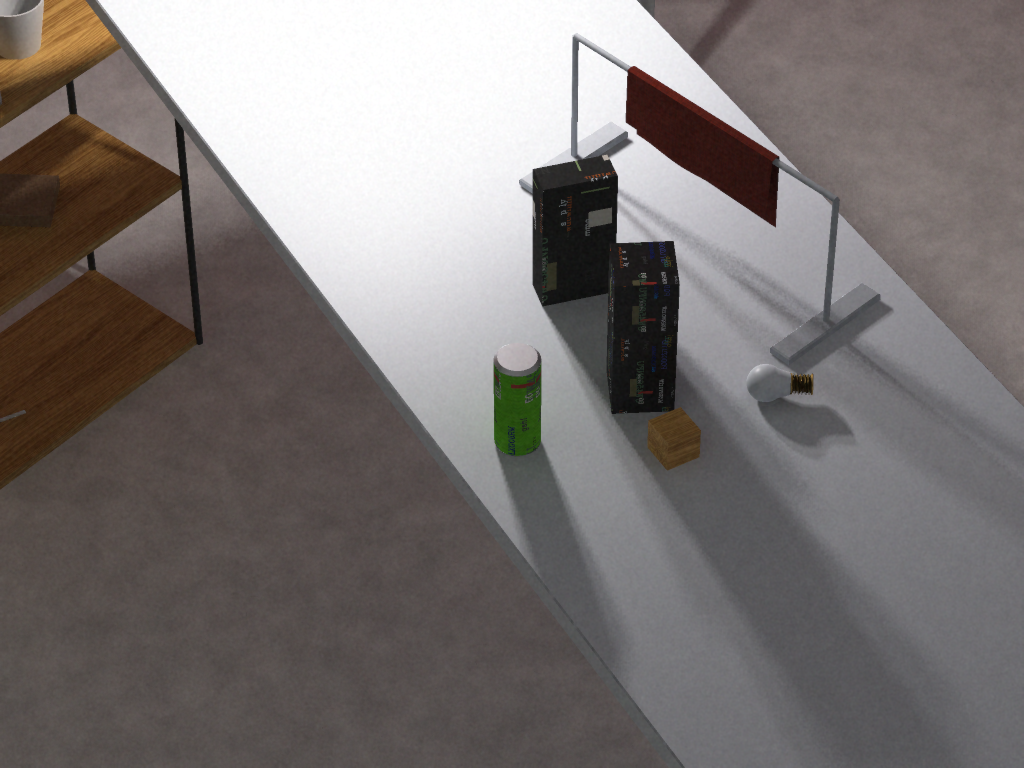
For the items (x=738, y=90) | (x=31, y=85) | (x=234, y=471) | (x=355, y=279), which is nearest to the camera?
(x=355, y=279)

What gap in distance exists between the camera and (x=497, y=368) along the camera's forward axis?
12.210ft

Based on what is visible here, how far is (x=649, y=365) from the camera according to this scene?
3803 millimetres

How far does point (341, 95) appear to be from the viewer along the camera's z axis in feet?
14.001

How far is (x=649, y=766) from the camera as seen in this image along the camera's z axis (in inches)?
180.80

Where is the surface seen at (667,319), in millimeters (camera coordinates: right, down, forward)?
(173, -72, 3755)

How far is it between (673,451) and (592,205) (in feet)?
1.049

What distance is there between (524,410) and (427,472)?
4.119 ft

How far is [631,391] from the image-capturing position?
3.830 metres

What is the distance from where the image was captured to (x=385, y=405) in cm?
509.7

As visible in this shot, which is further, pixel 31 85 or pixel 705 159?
pixel 31 85

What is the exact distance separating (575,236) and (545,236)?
38mm

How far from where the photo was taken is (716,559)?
3.692 m

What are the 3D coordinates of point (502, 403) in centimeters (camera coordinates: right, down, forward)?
(-1.1, 2.2, 375.0)

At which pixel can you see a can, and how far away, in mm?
[517,399], 3738 mm

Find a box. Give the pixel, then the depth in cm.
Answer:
[642,326], 376.1 cm

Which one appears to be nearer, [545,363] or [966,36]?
[545,363]

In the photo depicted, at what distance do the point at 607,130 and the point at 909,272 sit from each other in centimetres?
122.8

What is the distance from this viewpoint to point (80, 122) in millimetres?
5060
